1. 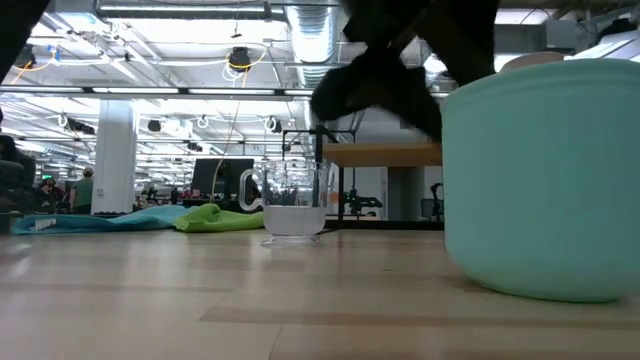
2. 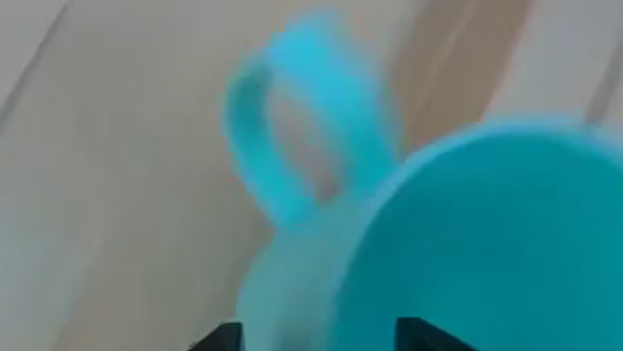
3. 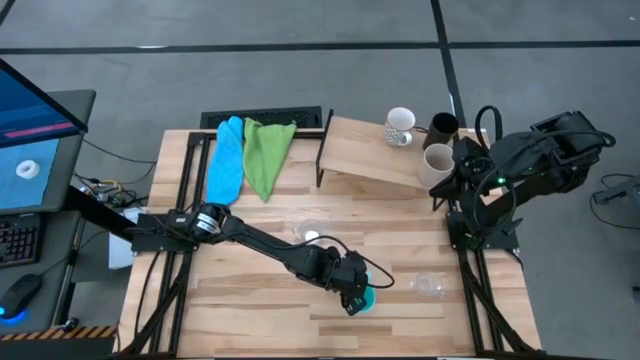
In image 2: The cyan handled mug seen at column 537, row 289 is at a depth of 141 mm.
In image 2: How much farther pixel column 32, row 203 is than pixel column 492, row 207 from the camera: 24 mm.
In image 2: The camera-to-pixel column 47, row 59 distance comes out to 171 mm.
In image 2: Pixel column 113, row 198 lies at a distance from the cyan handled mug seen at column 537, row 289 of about 113 mm.
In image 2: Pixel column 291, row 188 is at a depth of 173 mm.
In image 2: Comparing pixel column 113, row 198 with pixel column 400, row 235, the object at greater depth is pixel column 113, row 198.
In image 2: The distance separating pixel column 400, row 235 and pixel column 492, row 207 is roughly 21 mm.
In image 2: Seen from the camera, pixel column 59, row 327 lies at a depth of 157 mm.
